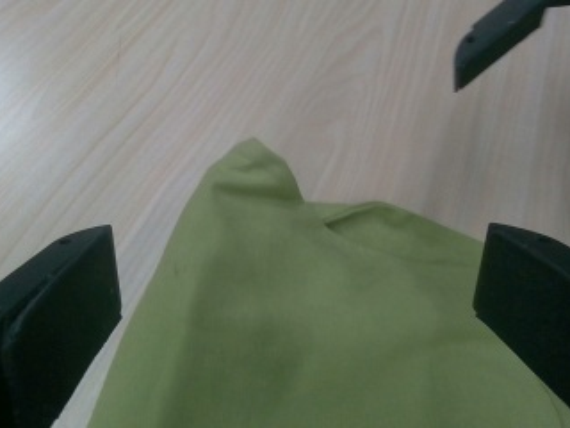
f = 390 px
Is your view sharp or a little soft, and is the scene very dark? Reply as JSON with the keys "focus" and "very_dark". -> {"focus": "a little soft", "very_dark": false}
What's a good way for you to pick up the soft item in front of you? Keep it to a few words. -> Pinch a raised fold and lift gently.
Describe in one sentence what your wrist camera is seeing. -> A plain green cloth with a few folds lies on a pale wood-grain surface, with dark gripper parts showing at the left and right edges and another dark object at the top right.
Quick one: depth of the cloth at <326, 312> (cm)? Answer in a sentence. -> That's 20.0 cm.
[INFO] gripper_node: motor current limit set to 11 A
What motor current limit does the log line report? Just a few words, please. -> 11 A
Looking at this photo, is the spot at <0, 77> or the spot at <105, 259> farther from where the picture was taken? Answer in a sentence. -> The spot at <0, 77> lies farther out.
